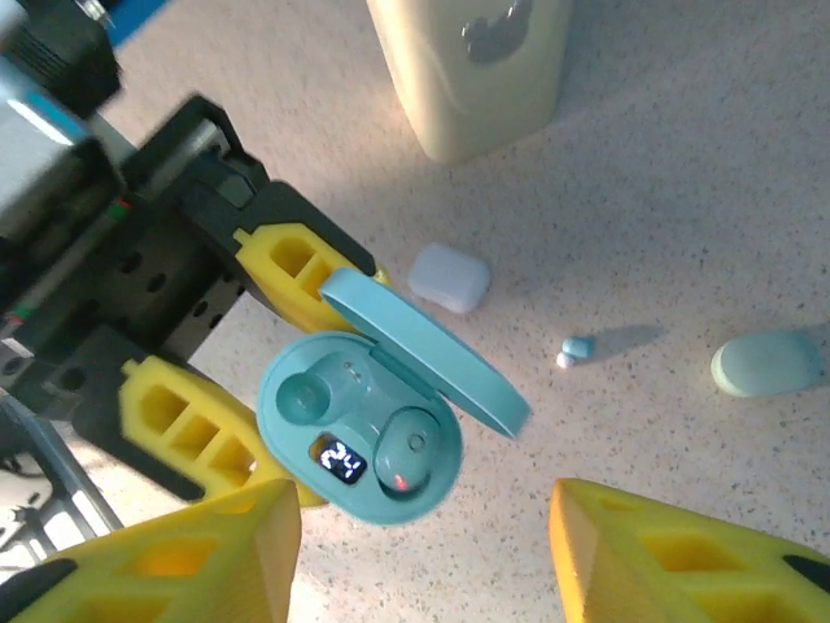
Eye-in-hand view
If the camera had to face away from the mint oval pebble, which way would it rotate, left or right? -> Left.
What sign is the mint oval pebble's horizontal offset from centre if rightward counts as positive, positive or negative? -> Positive.
